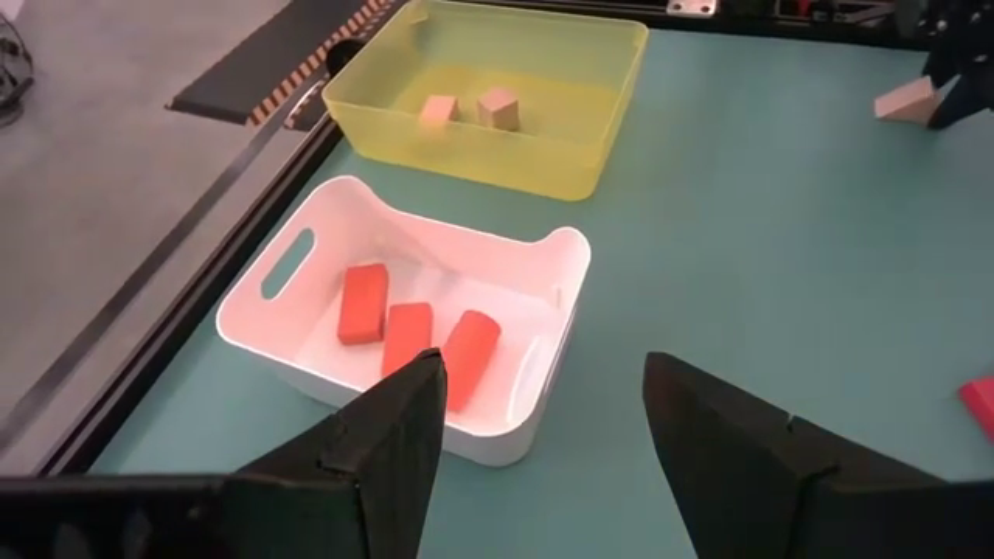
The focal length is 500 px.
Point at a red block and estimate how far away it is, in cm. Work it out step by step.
Position in the image: (367, 281)
Endpoints: (359, 344), (367, 266)
Size in pixels = sqrt((367 - 359)^2 + (344 - 266)^2) = 78 px
Actual size: about 6.0 cm
Distance = focal length * actual size / size in pixels = 500 * 6.0 / 78 = 38.5 cm
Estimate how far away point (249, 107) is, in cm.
208.9
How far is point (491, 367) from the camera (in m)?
0.343
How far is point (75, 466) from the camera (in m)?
0.321
